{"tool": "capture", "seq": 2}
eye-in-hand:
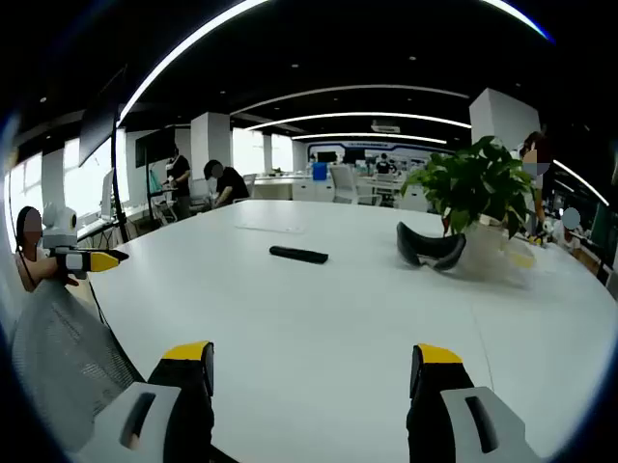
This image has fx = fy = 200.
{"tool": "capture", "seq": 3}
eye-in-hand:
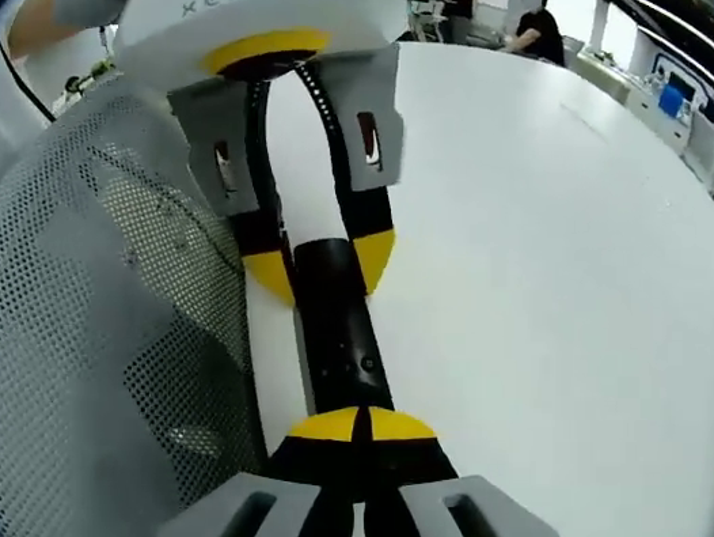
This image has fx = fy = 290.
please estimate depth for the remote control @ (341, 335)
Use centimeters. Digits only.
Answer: 14.6
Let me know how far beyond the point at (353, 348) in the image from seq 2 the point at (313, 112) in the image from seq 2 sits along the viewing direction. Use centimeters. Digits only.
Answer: 409.1
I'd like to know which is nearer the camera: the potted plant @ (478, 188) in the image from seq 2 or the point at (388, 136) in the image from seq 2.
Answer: potted plant @ (478, 188) in the image from seq 2
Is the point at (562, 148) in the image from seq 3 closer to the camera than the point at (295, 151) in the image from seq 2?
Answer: yes
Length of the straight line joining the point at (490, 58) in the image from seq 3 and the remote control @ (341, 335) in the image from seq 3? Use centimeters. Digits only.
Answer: 84.3
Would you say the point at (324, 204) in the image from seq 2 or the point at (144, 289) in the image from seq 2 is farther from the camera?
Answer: point at (324, 204) in the image from seq 2
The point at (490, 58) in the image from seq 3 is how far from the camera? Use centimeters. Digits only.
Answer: 56.9
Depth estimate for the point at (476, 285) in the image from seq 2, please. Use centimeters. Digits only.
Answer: 32.1
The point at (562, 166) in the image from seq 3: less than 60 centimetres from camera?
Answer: yes
